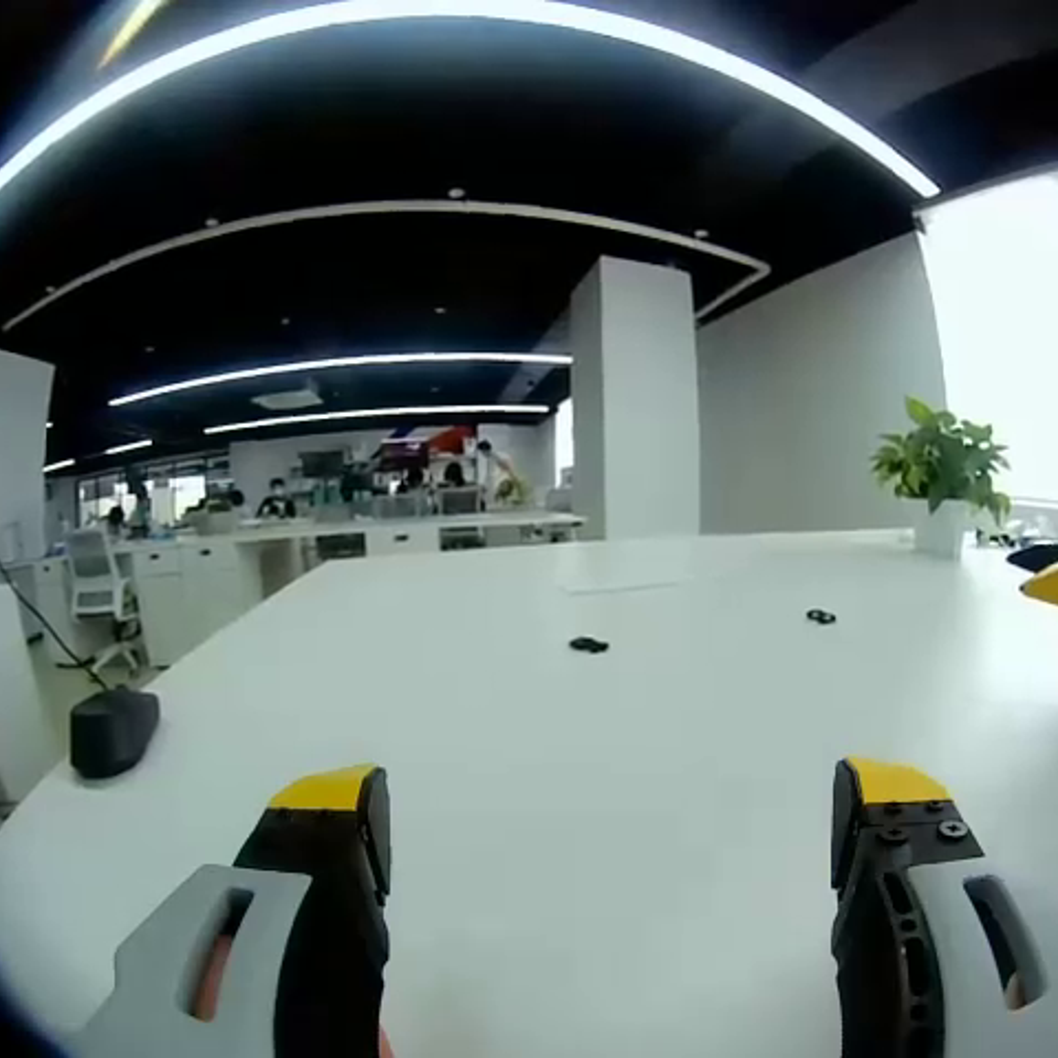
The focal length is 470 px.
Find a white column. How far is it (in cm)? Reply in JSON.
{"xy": [631, 309], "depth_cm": 293.3}
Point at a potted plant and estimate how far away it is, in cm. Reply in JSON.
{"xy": [940, 463], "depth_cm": 84.3}
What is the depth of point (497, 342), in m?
4.452
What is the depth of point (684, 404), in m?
3.151
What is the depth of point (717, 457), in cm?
390.5
